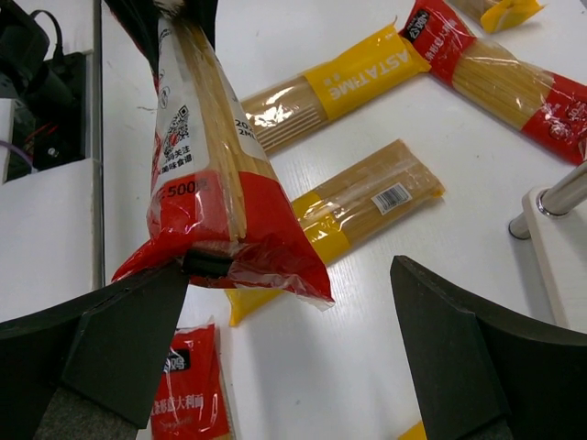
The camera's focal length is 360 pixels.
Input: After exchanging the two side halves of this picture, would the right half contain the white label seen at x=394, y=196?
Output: No
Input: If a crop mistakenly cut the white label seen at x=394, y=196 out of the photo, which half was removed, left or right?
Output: Right
